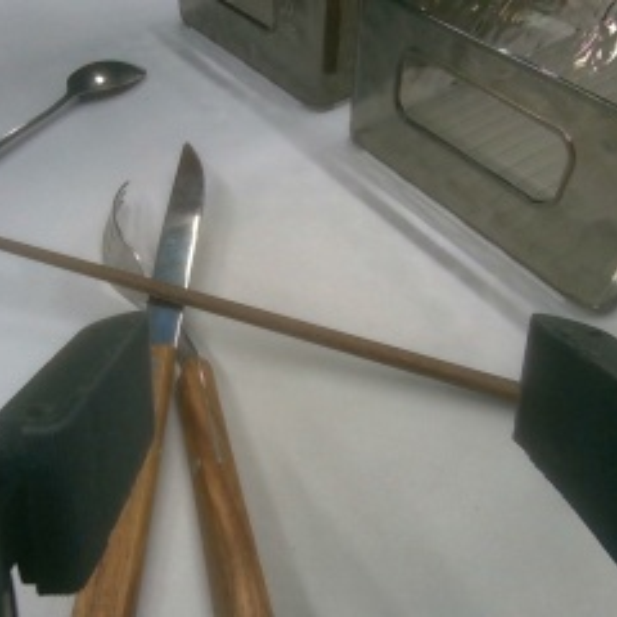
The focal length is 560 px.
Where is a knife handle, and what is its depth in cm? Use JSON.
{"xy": [237, 584], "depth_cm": 13.6}
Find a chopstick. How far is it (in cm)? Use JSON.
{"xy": [392, 356], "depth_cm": 19.5}
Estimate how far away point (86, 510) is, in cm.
7.0
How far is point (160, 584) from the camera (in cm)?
15.5
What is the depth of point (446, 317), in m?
0.21
